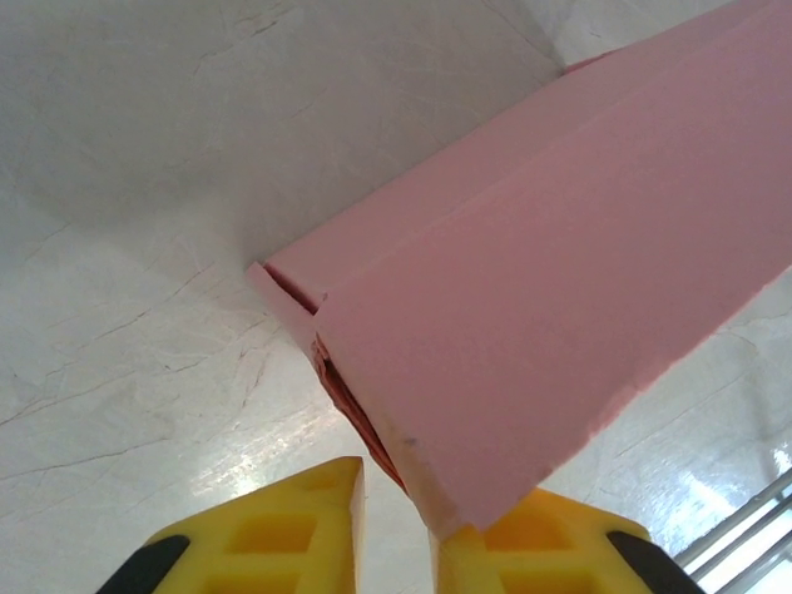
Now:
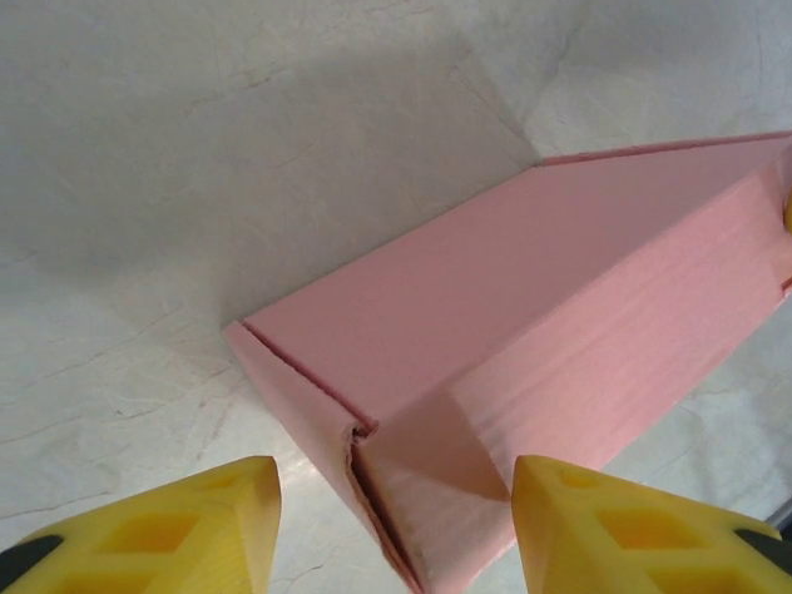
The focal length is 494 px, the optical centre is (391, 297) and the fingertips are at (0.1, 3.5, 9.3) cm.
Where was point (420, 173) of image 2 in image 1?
[441, 108]
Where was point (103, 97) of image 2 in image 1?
[112, 60]
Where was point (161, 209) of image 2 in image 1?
[182, 170]
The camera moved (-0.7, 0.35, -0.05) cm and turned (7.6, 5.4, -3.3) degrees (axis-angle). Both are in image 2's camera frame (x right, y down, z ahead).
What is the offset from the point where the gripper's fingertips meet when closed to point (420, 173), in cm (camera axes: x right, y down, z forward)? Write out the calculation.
In image 1: (441, 108)
Lens distortion: small
With the camera's turn undone = (441, 108) rotated by (-7.6, -5.4, 3.3) degrees = (402, 182)
Parallax in x = 402 - 420 = -18 px
Pixels from centre = 402 - 391 = 11 px
Depth = (focal length * move right - pixels from centre * move ahead) / parallax = (494 * (-0.7) - 11 * (-0.05)) / (-18) = (-345.8 - (-0.55)) / (-18) = -345.25 / (-18) = 19.2 cm
Right of the camera = (x - centre x) * depth / focal length = (420 - 391) * 19.2 / 494 = 1.1 cm
Down from the camera = (y - centre y) * depth / focal length = (173 - 297) * 19.2 / 494 = -4.8 cm
From the fingertips = (right, down, depth) - fingertips = (1.1, -4.8, 19.2) - (0.1, 3.5, 9.3) = (1.0, -8.3, 9.9) cm
Between the fingers? no
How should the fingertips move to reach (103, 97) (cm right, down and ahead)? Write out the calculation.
In image 1: (112, 60)
Lens distortion: small
With the camera's turn undone = (112, 60) rotated by (-7.6, -5.4, 3.3) degrees = (78, 109)
Parallax in x = 78 - 103 = -25 px
Pixels from centre = 78 - 391 = -313 px
Depth = (focal length * move right - pixels from centre * move ahead) / parallax = (494 * (-0.7) - (-313) * (-0.05)) / (-25) = (-345.8 - 15.65) / (-25) = -361.45 / (-25) = 14.5 cm
Right of the camera: about -8.6 cm
Down from the camera: about -6.0 cm
From the fingertips = (right, down, depth) - fingertips = (-8.6, -6.0, 14.5) - (0.1, 3.5, 9.3) = (-8.7, -9.5, 5.2) cm
Between the fingers? no
